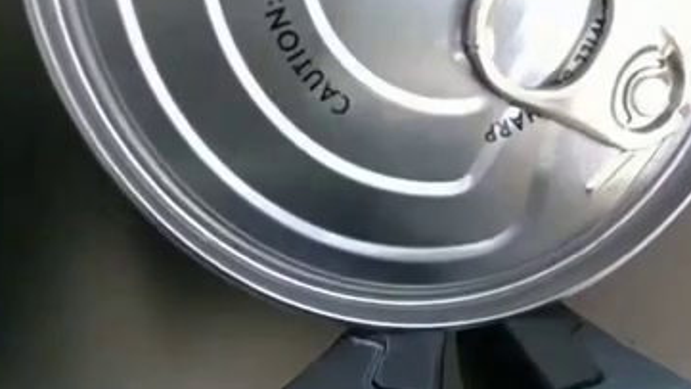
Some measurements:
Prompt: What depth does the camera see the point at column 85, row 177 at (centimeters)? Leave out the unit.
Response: 8.8

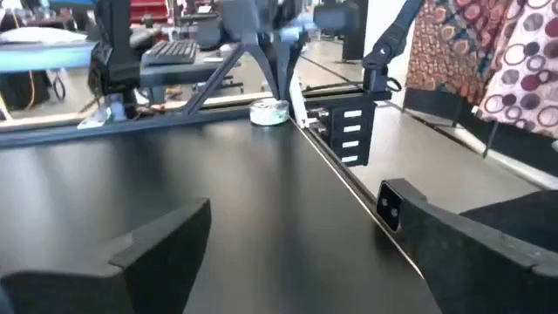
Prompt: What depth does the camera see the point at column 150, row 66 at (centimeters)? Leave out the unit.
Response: 89.6

